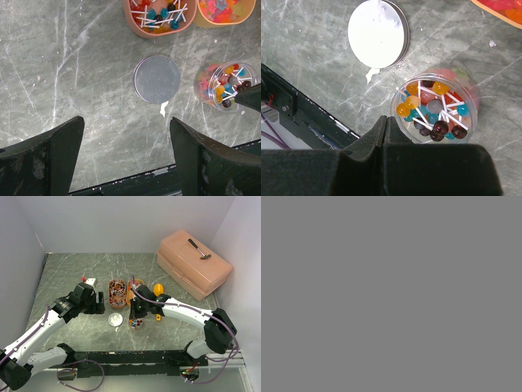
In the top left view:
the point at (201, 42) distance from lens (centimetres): 31.3
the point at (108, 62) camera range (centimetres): 28.8
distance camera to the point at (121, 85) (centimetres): 30.0
